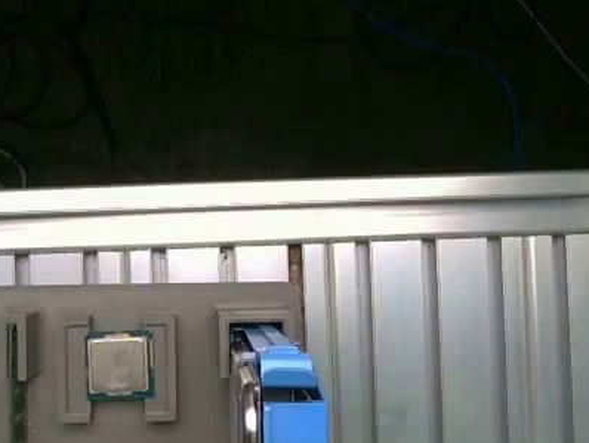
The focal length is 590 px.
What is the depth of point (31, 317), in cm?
31.5
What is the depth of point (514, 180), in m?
0.35
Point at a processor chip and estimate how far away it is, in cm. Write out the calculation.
Pixel: (119, 354)
Edges: (119, 333), (121, 399)
Size in the image = √((121 − 119)² + (399 − 333)²) = 66 px
True size ≈ 3.6 cm
Distance from the camera = focal length × true size / size in the image = 590 × 3.6 / 66 = 32.2 cm
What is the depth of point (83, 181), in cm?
115.6
